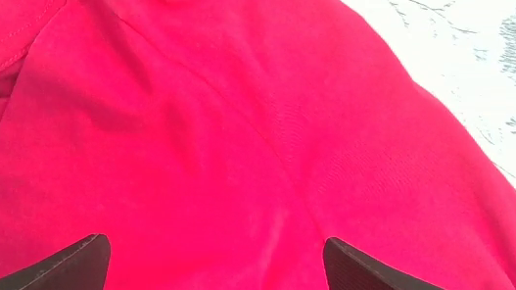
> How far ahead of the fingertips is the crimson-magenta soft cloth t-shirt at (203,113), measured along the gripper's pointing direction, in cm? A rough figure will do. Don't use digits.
Nine centimetres.
